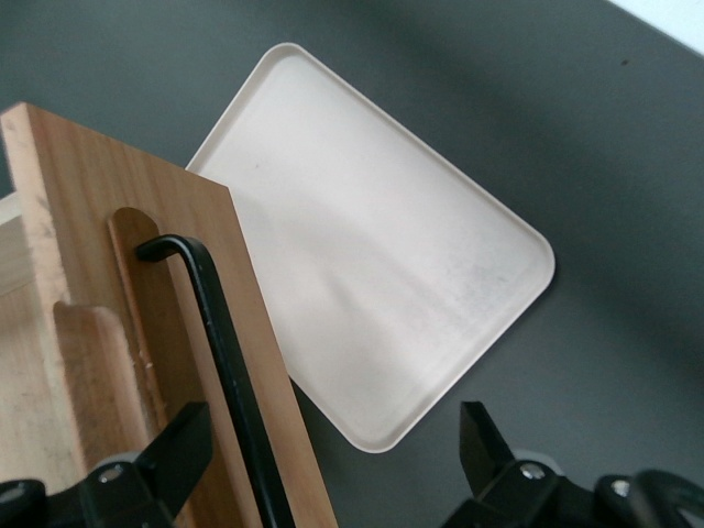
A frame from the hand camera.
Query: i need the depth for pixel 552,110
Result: 0.377 meters
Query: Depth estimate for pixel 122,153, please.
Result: 0.191 meters
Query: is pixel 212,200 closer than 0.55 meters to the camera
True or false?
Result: true
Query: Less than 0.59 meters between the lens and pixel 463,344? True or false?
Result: true
